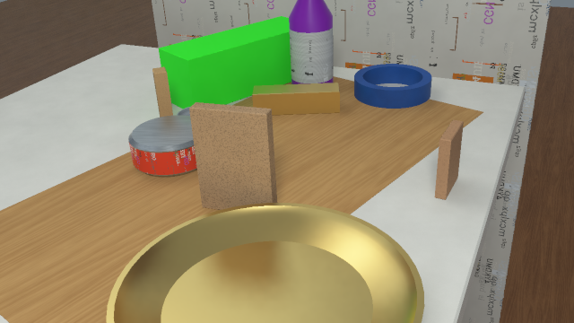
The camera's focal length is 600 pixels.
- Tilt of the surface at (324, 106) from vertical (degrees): 0°
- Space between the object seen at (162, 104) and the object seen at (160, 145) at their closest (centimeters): 3.1 cm
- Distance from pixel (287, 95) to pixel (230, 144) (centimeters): 22.6 cm
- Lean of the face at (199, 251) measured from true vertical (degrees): 66°
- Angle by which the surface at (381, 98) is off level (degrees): 90°
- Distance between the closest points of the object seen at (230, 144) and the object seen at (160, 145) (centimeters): 5.7 cm
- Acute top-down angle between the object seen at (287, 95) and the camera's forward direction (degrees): 88°
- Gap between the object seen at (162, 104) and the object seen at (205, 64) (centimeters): 3.4 cm
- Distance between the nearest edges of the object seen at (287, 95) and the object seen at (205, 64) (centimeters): 3.3 cm
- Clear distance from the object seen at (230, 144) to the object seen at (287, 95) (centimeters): 19.8 cm
